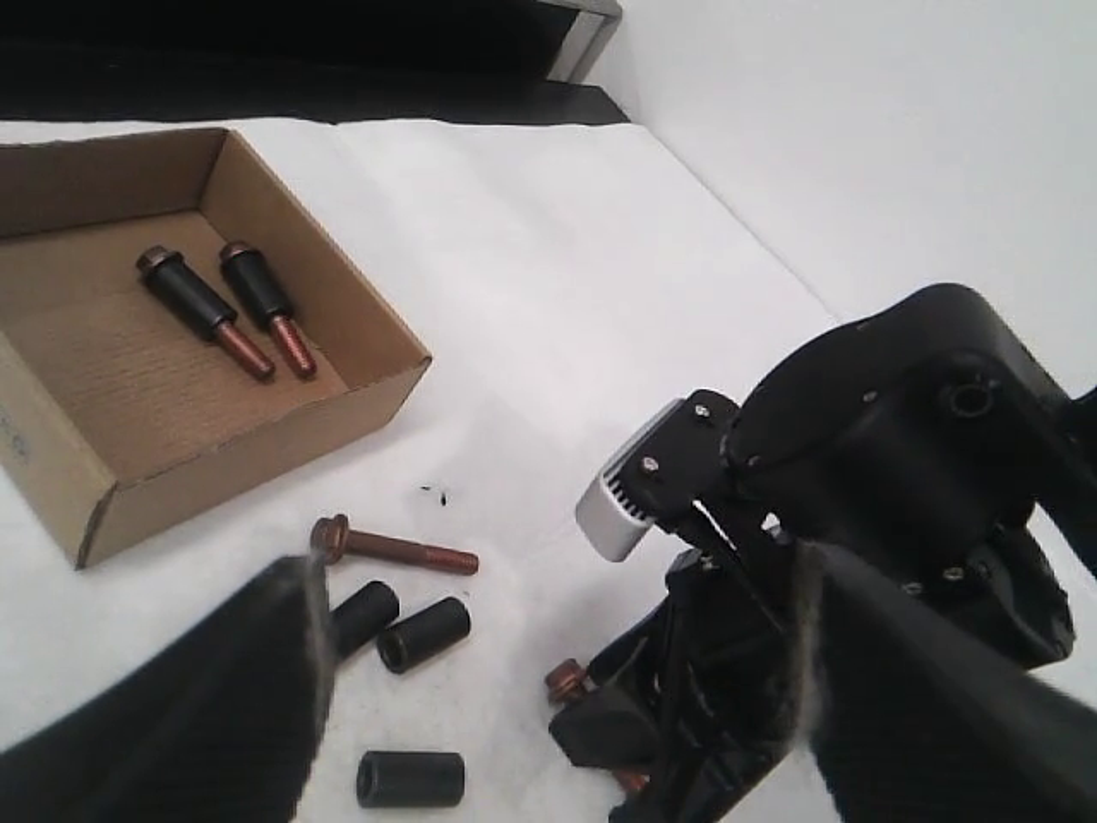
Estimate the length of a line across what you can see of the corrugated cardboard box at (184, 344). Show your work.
True size ≈ 15.6 cm
Endpoints: (86, 141), (253, 487)
Size in pixels = sqrt((253 - 86)^2 + (487 - 141)^2) = 384 px
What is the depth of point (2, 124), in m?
0.39
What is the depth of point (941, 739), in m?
0.08
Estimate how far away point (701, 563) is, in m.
0.26
